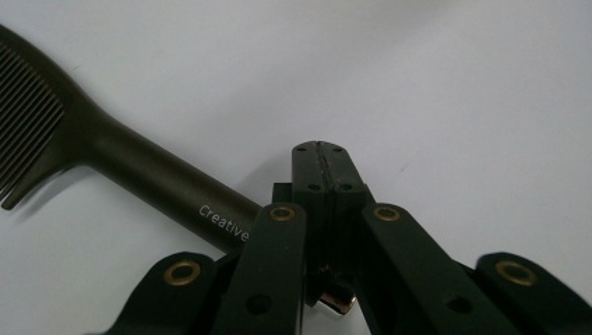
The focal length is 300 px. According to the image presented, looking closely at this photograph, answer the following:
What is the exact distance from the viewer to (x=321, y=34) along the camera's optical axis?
14.0 centimetres

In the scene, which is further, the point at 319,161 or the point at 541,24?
the point at 541,24

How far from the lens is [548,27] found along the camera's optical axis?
150mm

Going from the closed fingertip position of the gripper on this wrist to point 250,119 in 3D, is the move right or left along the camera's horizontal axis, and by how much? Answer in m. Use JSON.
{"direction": "left", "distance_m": 0.029}

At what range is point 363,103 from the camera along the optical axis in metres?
0.13

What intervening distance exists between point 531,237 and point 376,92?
0.275 feet

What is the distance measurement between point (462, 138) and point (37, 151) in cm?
16.7

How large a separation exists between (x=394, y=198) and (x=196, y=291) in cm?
8.6

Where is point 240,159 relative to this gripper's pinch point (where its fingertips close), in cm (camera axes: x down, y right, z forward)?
(-0.5, -3.2, 0.7)

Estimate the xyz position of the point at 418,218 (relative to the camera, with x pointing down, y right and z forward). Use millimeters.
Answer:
(20, 47, 116)

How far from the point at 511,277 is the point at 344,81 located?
9.8 centimetres

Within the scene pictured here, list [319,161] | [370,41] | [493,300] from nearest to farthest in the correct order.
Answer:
[493,300]
[319,161]
[370,41]

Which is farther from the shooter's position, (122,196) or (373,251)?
(122,196)

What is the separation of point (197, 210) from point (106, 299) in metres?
0.05

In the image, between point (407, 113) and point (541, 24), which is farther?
point (541, 24)

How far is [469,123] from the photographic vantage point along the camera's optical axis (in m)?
0.13

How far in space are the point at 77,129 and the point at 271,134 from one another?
0.07 m

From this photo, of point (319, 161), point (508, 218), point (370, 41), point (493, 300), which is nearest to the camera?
point (493, 300)

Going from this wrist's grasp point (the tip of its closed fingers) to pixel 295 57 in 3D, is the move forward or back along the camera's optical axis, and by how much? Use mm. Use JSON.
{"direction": "forward", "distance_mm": 23}

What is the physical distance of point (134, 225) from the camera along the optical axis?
0.357ft

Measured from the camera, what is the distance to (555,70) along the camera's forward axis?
0.466 feet

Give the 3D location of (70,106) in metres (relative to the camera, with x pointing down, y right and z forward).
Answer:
(-0.020, -0.075, 0.100)

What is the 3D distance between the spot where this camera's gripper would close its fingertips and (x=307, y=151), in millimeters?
17

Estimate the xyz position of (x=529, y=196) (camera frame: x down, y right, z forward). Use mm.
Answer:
(12, 95, 122)

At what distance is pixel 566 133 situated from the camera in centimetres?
13.2

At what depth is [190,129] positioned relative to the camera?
0.12 m

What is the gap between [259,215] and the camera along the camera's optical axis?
2.81 inches
